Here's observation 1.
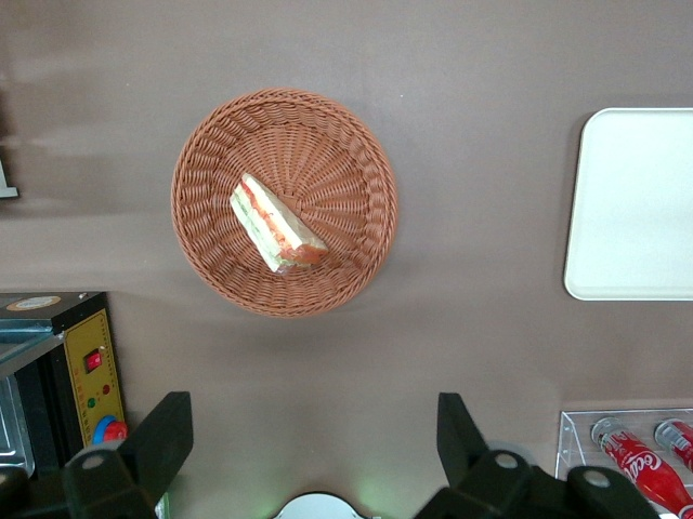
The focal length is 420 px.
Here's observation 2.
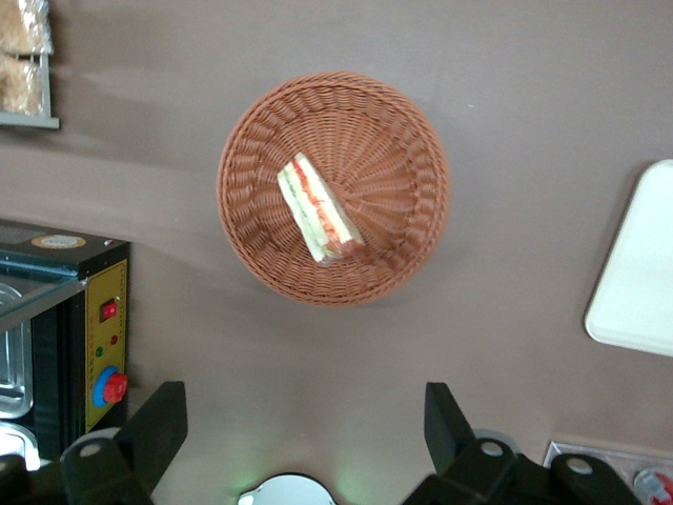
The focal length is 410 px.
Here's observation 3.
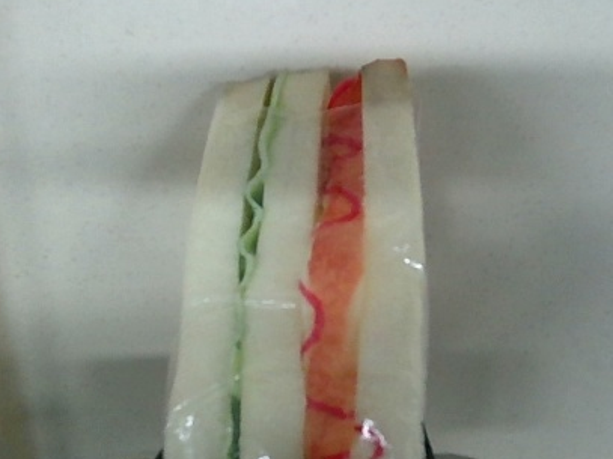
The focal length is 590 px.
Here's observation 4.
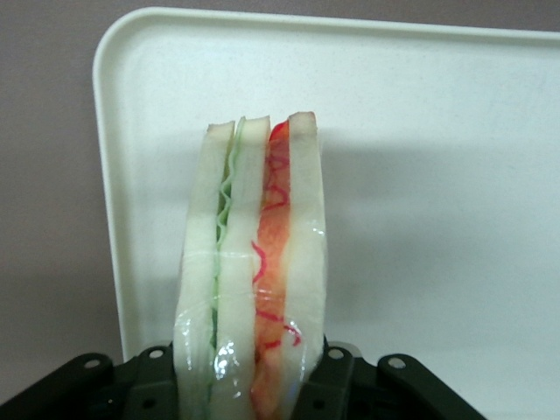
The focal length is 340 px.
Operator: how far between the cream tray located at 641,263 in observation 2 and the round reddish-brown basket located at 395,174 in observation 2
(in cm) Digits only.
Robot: 36.9
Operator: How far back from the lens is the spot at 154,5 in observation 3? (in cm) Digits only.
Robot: 14.4
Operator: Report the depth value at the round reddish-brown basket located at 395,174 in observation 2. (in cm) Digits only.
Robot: 54.3
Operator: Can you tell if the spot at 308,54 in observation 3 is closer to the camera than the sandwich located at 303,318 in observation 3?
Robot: no
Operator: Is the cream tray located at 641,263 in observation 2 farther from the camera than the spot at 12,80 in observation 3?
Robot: yes
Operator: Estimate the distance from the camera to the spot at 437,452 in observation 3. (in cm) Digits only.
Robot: 19.2
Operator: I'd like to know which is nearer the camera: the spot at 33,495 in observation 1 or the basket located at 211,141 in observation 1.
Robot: spot at 33,495 in observation 1
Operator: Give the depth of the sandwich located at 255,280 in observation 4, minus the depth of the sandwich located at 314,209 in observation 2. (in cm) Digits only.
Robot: -37.9
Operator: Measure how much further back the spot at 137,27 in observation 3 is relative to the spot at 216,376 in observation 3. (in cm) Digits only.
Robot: 4.1
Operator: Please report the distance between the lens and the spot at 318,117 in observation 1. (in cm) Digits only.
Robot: 53.1
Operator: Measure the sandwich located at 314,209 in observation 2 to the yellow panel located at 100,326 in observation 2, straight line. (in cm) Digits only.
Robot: 33.3
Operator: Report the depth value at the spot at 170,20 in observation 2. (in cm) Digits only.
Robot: 51.5
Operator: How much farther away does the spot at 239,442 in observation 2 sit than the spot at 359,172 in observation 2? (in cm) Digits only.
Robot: 13.9
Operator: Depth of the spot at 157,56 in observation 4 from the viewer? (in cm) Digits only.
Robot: 17.1
